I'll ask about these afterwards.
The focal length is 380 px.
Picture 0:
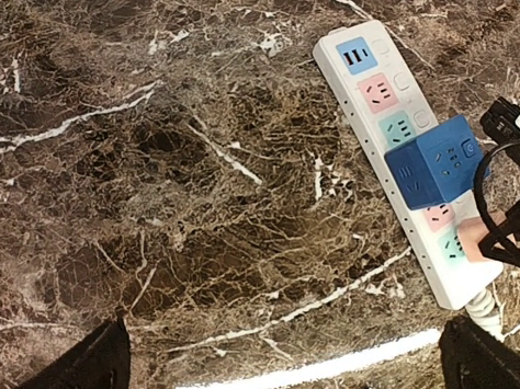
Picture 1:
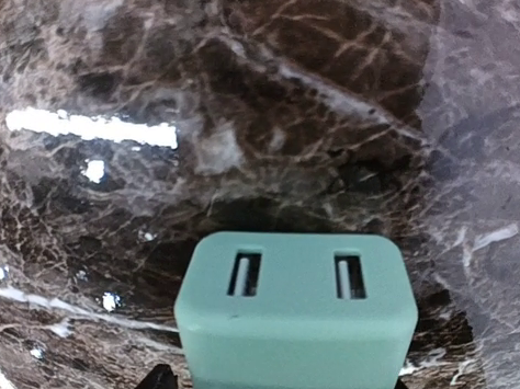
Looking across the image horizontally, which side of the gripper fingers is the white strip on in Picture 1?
left
